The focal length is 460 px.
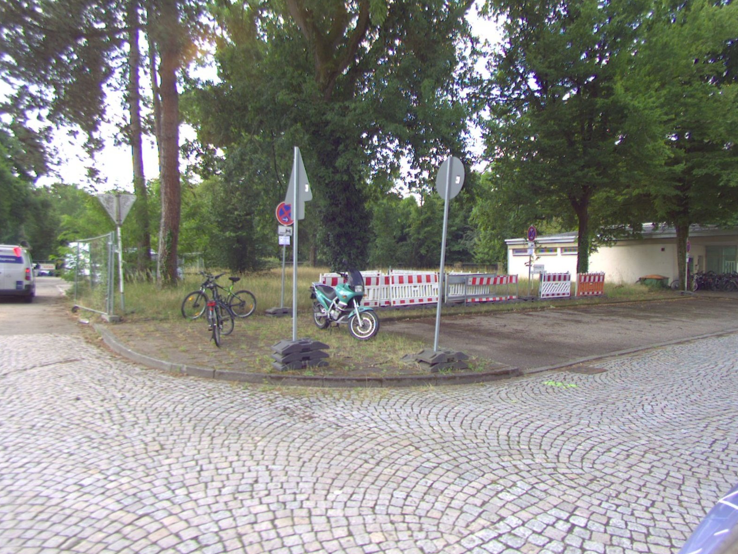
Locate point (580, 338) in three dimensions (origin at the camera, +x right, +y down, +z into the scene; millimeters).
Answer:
(4716, 1315, 10406)

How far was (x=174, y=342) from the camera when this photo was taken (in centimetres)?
833

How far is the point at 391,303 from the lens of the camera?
1435 centimetres

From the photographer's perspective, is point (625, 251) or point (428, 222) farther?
point (428, 222)

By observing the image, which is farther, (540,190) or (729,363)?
(540,190)

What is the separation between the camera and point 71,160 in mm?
12928

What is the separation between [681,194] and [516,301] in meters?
15.6

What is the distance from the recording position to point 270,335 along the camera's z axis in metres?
9.20

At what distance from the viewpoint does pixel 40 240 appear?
68952 millimetres

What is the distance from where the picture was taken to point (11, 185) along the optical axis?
55.1 metres

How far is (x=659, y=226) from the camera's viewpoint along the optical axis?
32.4 meters

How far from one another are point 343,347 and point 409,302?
681cm

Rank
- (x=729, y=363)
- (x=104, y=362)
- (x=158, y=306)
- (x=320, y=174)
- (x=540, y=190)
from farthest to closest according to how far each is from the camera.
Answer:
(x=540, y=190)
(x=320, y=174)
(x=158, y=306)
(x=729, y=363)
(x=104, y=362)

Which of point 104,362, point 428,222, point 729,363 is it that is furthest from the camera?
point 428,222

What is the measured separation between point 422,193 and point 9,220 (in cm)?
6426

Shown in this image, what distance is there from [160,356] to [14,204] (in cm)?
7682

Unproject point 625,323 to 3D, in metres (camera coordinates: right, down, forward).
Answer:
(7.07, 1.24, 12.93)

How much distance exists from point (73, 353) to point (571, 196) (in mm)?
21157

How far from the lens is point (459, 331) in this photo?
35.9ft

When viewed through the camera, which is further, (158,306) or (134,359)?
(158,306)

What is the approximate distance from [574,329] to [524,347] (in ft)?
10.8

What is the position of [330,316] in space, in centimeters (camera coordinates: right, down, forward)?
(-79, 80, 959)

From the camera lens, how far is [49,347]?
26.2 feet
